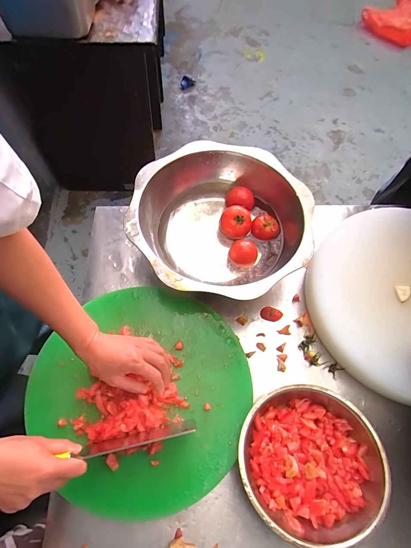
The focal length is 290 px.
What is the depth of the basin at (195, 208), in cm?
66.7
